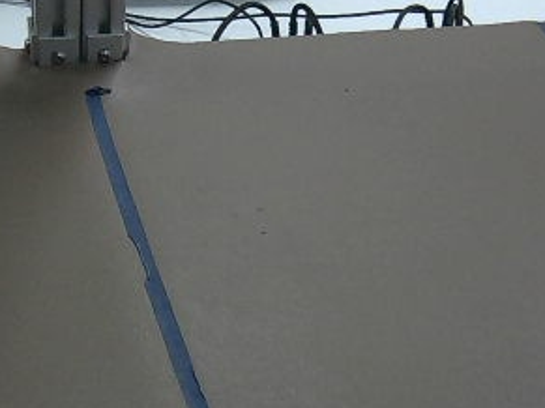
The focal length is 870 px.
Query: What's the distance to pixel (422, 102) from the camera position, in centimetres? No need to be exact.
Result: 65
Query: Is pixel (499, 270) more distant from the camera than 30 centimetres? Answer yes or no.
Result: Yes
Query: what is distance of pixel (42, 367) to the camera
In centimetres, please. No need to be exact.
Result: 42
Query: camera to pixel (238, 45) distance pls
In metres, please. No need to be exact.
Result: 0.67
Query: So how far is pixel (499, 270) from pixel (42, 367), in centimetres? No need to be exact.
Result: 27
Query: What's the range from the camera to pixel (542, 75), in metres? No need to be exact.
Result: 0.70
